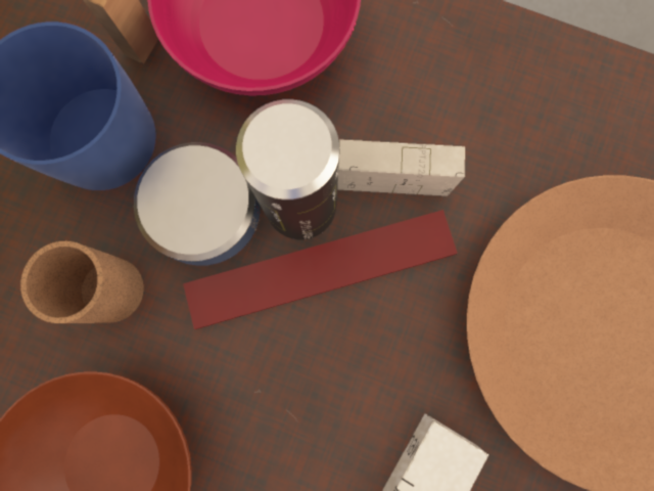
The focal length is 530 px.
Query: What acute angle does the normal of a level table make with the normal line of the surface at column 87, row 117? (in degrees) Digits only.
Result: 0
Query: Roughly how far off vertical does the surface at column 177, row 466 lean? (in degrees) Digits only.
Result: 44
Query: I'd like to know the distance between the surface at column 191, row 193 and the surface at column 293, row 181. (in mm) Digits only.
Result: 127
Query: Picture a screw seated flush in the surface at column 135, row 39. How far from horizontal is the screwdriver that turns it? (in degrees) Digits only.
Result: 0
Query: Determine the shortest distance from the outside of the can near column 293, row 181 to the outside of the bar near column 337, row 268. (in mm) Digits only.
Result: 7
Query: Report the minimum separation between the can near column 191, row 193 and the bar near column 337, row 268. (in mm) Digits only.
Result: 8
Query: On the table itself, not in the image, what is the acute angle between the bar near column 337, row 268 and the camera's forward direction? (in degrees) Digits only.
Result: 76
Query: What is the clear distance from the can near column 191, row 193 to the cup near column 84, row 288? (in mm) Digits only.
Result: 23
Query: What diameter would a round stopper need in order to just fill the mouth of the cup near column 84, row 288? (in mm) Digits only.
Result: 43
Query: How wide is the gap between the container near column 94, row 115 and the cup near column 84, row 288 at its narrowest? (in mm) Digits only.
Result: 47
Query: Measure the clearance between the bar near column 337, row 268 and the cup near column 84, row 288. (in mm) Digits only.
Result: 31
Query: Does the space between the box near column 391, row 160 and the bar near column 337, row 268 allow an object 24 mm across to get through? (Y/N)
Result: N.
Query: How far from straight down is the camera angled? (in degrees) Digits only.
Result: 9
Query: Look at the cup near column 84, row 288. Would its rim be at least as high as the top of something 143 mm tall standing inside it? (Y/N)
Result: N.
